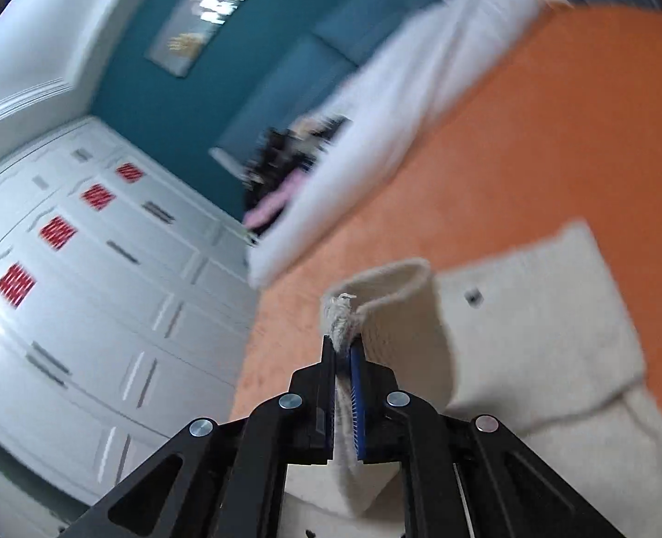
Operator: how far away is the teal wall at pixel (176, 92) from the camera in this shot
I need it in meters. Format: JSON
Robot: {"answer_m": 1.494}
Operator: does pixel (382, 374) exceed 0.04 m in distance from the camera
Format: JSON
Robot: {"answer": true}
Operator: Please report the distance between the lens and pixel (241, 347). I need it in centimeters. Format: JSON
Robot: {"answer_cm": 157.2}
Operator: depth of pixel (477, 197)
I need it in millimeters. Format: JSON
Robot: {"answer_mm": 420}
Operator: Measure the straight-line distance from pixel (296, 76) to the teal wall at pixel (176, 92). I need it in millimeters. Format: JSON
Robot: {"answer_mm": 880}
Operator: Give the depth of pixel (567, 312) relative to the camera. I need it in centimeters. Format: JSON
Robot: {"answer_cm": 20.1}
